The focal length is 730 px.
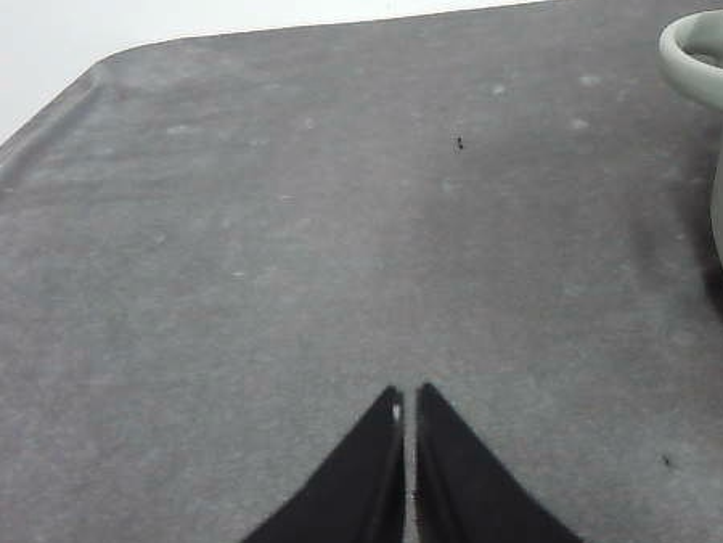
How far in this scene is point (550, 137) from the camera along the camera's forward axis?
0.46 meters

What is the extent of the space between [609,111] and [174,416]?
0.34m

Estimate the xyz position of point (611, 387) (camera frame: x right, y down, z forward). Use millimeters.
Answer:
(97, 45, 280)

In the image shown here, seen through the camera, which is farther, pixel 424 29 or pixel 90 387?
pixel 424 29

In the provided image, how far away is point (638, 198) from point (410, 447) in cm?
23.0

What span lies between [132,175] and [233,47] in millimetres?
275

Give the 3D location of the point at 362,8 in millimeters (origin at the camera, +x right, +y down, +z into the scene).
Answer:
(1, -259, 710)

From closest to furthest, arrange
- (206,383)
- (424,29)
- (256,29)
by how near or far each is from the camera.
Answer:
(206,383)
(424,29)
(256,29)

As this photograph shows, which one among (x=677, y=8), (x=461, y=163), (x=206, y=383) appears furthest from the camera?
(x=677, y=8)

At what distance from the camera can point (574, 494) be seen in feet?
0.81

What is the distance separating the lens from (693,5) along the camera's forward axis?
2.033ft

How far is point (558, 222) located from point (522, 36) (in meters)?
0.31

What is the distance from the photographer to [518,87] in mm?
532

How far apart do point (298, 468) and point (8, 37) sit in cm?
67.2

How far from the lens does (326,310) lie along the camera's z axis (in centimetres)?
34.9

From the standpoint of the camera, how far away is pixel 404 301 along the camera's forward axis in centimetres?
34.5

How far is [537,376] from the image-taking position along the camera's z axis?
0.954 feet

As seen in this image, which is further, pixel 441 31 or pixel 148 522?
pixel 441 31

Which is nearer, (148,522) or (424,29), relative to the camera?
(148,522)

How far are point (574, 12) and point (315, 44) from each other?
0.806 ft

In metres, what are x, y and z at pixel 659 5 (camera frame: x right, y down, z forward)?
(0.270, -0.241, 0.633)

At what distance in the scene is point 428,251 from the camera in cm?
37.5

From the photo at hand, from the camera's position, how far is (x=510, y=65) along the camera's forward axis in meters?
0.57
